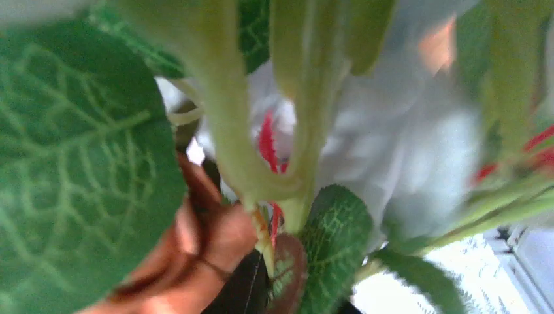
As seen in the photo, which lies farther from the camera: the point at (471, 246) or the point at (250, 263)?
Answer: The point at (471, 246)
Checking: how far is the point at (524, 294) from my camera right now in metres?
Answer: Roughly 0.421 m
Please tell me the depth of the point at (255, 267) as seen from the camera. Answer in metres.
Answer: Roughly 0.074 m
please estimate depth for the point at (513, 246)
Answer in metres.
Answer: Roughly 0.490 m
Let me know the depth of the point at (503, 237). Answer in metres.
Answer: Roughly 0.510 m
